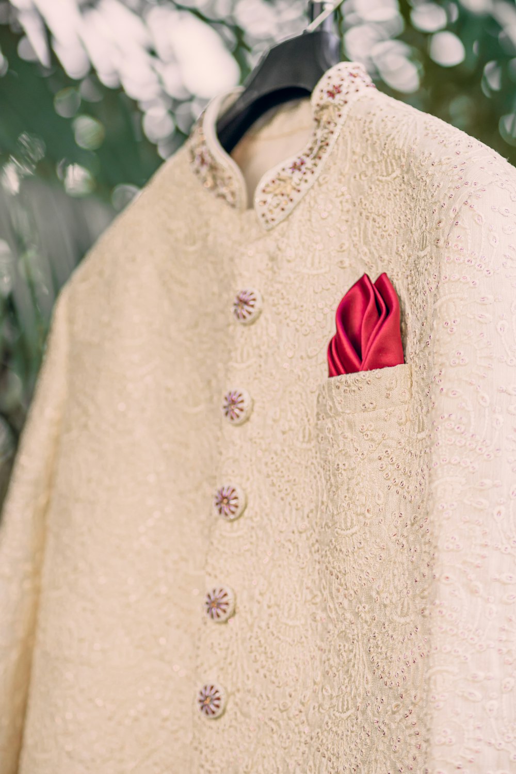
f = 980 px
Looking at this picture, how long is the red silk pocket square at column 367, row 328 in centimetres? 8.5 cm.
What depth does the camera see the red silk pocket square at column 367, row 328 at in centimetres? 80.1 cm.
